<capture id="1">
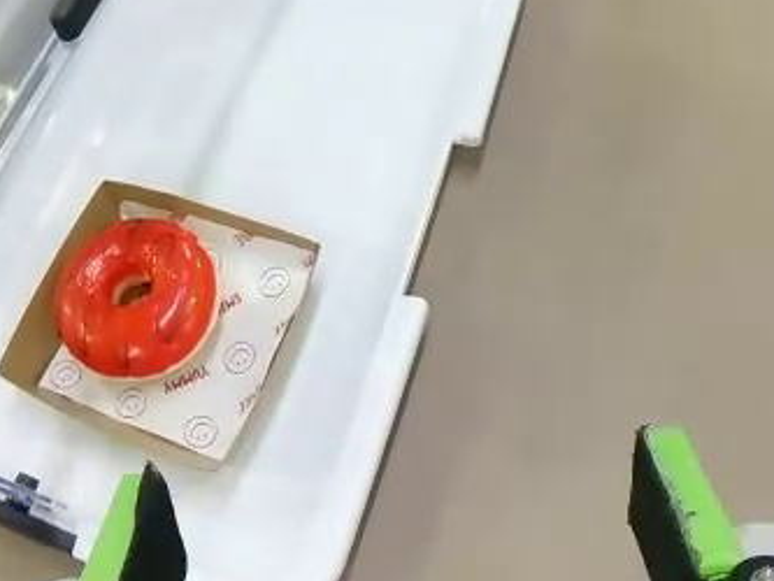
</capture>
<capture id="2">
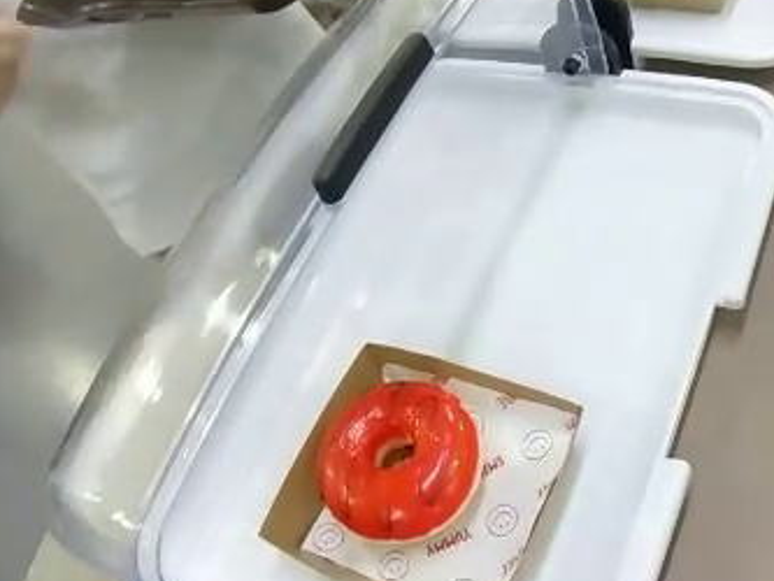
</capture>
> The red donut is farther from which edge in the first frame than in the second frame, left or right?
Right
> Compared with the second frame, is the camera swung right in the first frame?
Yes
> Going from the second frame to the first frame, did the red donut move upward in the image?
Yes
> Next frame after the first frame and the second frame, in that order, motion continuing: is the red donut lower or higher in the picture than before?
Lower
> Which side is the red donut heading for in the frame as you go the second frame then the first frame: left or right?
Left
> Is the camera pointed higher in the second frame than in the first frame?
Yes
